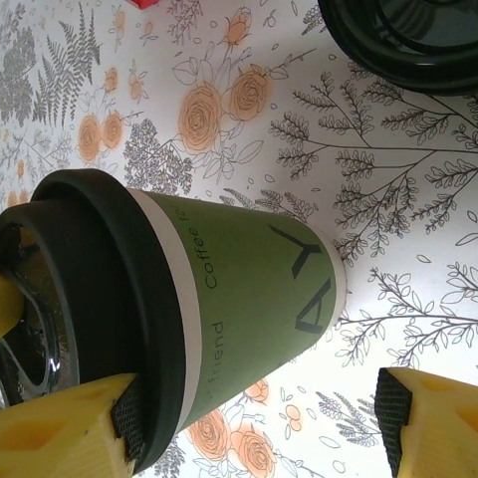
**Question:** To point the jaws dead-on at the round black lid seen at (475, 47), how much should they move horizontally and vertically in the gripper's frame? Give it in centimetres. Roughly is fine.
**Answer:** Right 6 centimetres, up 7 centimetres

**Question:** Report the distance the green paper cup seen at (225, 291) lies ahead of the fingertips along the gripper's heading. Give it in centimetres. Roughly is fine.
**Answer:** 2 centimetres

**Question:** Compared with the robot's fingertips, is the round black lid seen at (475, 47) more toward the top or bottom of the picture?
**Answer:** Top

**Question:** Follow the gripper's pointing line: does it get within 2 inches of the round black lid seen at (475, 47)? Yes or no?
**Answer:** No

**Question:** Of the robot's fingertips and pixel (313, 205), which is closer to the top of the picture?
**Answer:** Pixel (313, 205)

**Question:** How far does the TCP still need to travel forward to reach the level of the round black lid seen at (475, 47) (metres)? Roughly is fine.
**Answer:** 0.05 metres

